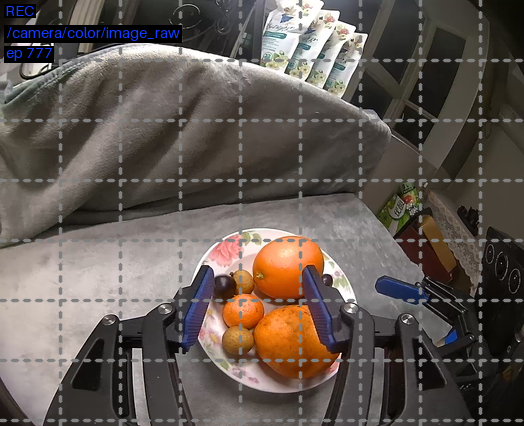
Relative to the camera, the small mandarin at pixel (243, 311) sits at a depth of 154 mm.
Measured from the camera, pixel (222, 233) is 253 mm away.
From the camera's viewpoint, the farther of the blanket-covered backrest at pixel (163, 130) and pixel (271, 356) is the blanket-covered backrest at pixel (163, 130).
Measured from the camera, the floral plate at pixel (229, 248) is 211 mm away.
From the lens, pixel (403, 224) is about 639 mm away.
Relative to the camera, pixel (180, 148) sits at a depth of 193 mm.
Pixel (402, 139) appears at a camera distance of 1459 mm.
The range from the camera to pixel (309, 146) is 292 mm.
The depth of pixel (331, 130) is 285 mm.
